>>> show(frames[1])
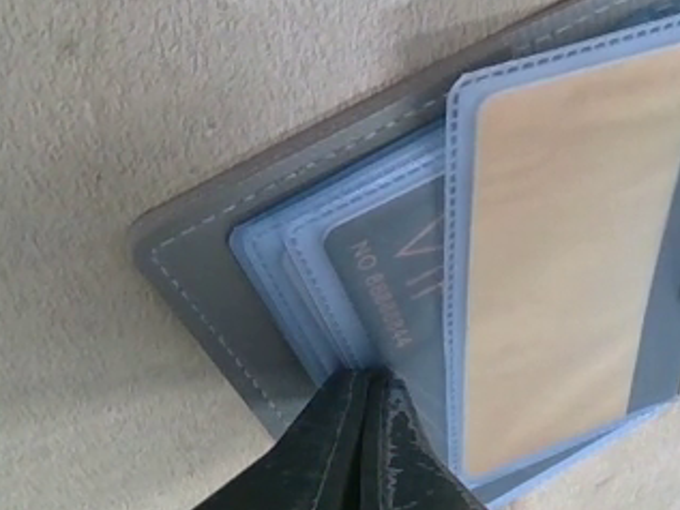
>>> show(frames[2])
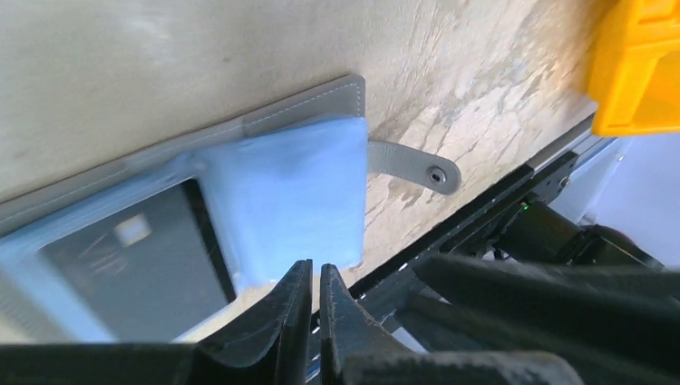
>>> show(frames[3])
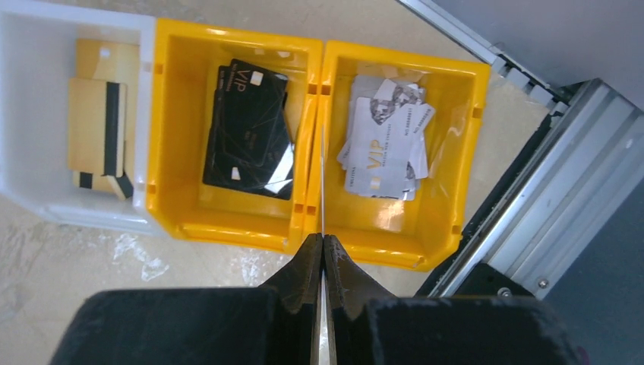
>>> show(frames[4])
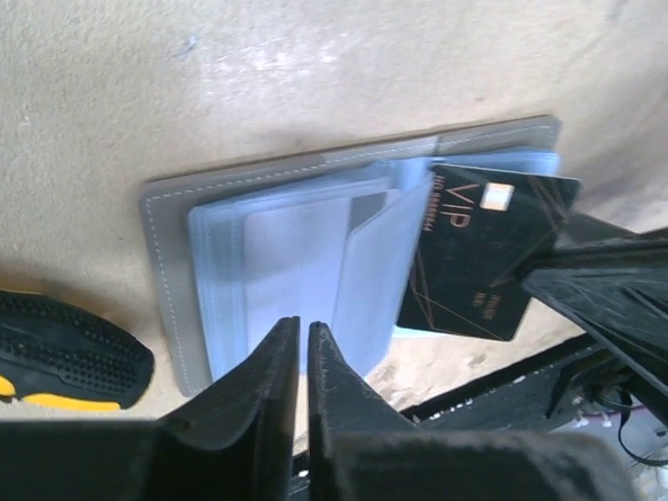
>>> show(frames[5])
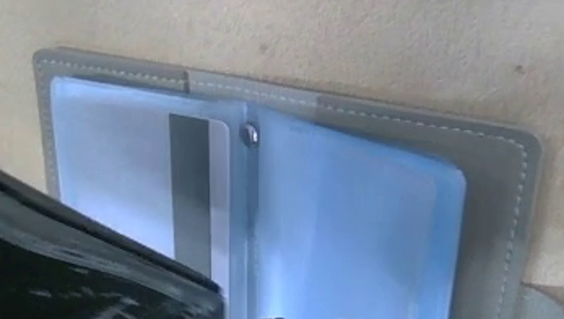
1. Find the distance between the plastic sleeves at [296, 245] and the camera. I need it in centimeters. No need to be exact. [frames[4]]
Roughly 17 cm.
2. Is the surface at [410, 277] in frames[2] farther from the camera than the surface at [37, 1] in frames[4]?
Yep.
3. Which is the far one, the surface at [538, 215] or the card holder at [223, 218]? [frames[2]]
The surface at [538, 215].
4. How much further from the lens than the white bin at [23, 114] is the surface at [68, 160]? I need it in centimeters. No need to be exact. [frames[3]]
Roughly 5 cm.
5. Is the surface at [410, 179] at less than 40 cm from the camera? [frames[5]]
Yep.
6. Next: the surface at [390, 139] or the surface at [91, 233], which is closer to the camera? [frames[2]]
The surface at [91, 233].
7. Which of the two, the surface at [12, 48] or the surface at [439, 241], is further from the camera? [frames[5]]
The surface at [12, 48].
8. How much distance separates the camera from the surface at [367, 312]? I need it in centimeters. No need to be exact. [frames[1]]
Roughly 14 cm.
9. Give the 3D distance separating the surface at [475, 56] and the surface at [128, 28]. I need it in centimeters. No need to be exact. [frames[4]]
Roughly 11 cm.
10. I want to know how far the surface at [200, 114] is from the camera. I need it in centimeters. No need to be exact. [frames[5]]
Roughly 21 cm.
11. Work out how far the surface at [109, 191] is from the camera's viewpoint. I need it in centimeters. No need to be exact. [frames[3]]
Roughly 31 cm.
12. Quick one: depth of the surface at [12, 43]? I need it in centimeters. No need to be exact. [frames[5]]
Roughly 24 cm.
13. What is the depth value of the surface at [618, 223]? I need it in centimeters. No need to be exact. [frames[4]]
Roughly 27 cm.
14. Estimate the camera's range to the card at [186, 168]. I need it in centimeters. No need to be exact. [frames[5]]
Roughly 21 cm.
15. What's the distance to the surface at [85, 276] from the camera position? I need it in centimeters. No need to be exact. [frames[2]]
Roughly 13 cm.
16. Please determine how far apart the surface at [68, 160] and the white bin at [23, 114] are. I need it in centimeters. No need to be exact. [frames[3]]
Roughly 6 cm.
